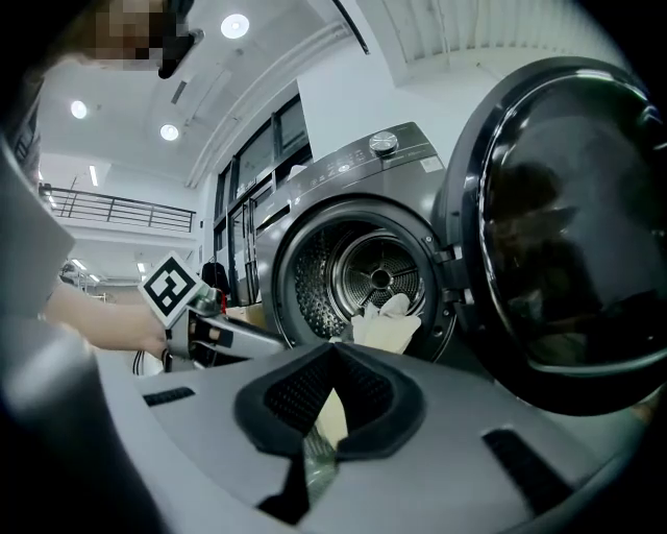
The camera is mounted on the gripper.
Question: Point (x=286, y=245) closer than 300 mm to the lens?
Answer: Nope

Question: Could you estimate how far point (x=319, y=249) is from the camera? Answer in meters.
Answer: 0.802

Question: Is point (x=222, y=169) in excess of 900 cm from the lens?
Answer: Nope

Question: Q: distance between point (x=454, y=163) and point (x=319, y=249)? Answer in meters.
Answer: 0.681

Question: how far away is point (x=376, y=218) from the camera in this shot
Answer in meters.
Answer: 0.323

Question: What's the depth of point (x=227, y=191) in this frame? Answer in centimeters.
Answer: 345.4

